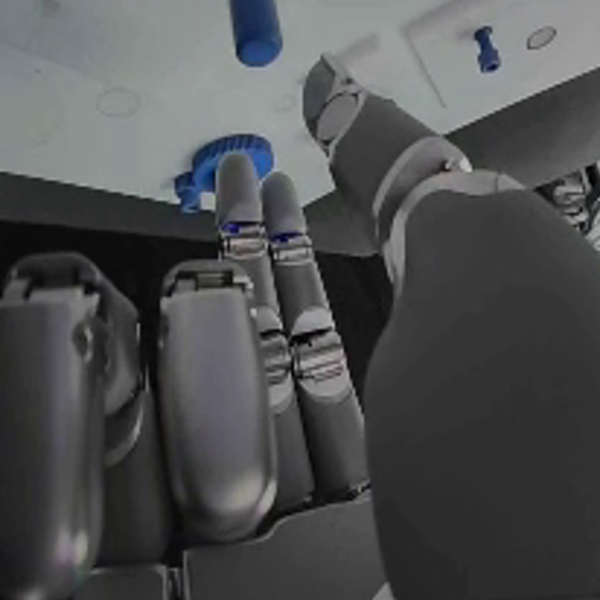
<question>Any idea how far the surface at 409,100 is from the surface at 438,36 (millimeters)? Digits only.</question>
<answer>66</answer>
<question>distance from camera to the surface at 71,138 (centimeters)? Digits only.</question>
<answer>21.1</answer>
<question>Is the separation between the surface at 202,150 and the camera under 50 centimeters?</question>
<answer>Yes</answer>
